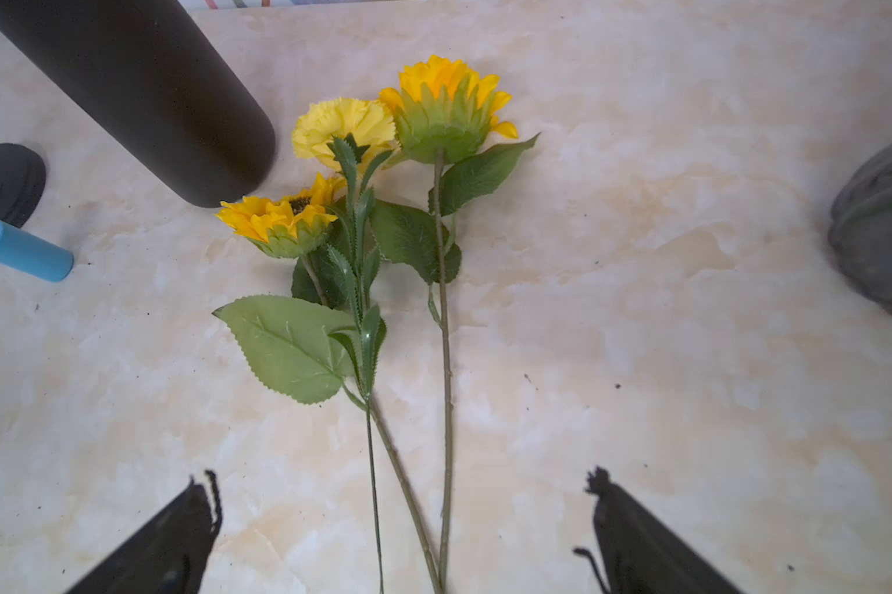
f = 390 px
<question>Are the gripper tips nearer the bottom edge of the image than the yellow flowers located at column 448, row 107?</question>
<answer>Yep.</answer>
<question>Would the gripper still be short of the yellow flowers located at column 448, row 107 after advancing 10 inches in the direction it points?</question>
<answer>nope</answer>
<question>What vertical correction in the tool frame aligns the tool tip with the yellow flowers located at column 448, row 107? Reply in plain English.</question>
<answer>Jog 2.9 inches up.</answer>
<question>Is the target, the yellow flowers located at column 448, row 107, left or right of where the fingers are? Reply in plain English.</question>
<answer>For the yellow flowers located at column 448, row 107, it's right.</answer>
